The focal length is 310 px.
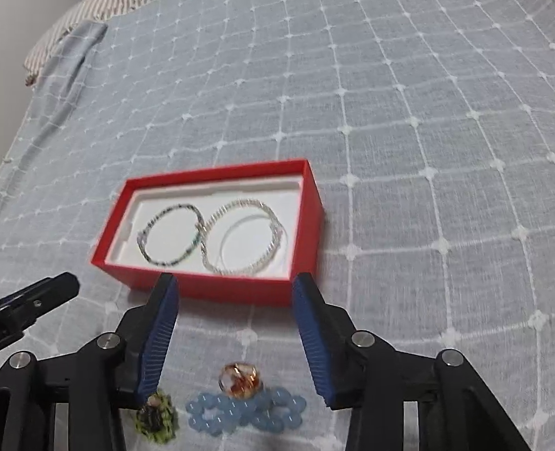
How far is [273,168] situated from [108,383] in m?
0.201

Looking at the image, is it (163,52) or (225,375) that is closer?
(225,375)

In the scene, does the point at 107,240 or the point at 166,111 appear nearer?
the point at 107,240

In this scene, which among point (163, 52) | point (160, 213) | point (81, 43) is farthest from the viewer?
point (81, 43)

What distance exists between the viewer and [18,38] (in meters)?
1.114

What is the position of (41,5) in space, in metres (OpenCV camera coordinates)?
(-1.514, -1.448, 1.204)

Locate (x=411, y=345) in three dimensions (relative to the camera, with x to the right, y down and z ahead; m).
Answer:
(0.092, 0.082, 0.187)

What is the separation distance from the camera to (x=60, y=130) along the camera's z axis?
599 mm

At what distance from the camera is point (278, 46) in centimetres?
47.6

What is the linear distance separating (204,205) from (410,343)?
19.5cm

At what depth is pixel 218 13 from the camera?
1.944ft

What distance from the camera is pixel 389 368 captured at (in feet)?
0.229

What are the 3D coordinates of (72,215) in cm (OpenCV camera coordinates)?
(-29.6, -1.0, 38.2)

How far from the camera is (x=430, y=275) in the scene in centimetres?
21.0

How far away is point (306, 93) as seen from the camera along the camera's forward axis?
0.373m

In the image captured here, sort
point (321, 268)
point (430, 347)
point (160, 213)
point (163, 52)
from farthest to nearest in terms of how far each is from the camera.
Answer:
point (163, 52), point (160, 213), point (321, 268), point (430, 347)

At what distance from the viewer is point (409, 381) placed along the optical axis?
0.070 m

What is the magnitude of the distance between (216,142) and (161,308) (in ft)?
0.993

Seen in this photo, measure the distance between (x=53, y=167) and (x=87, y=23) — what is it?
558mm

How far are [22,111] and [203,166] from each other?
1.725 meters

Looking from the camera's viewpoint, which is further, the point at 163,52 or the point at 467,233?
the point at 163,52

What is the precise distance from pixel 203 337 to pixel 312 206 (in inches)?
5.30

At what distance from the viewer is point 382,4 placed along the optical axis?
0.440m
